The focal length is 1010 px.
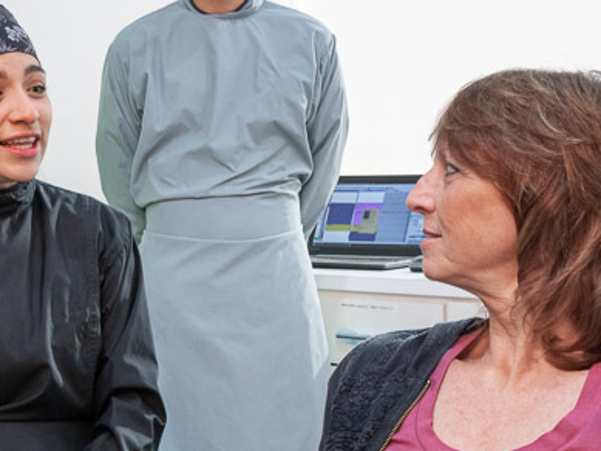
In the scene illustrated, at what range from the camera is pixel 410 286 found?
2.49 m

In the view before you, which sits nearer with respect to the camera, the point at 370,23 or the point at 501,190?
the point at 501,190

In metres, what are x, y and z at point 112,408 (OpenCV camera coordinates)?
(-0.30, 0.29, 1.59)

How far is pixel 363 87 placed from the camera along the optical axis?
3571mm

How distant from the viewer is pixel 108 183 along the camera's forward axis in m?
2.41

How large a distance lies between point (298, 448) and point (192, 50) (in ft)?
3.04

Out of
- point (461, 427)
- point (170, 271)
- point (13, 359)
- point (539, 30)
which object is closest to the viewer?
point (461, 427)

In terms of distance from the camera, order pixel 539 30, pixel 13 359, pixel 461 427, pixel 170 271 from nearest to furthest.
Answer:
pixel 461 427, pixel 13 359, pixel 170 271, pixel 539 30

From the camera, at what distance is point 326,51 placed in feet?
7.74

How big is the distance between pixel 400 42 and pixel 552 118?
236 cm

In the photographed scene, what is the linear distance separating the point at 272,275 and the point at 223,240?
14 centimetres

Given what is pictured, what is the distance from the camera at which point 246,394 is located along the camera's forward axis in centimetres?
223

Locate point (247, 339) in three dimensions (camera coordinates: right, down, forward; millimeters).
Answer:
(-116, 250, 2234)

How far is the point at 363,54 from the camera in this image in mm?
3569

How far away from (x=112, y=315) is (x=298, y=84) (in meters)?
0.84

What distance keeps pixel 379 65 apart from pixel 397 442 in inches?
97.1

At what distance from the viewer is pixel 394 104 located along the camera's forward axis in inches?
138

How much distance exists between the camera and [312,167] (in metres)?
2.39

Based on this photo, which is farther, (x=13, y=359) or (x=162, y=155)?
(x=162, y=155)

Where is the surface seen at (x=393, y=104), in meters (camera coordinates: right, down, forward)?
(0.32, -0.42, 3.51)

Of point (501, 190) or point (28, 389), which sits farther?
point (28, 389)

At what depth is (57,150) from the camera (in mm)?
2918

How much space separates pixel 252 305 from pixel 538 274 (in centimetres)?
110
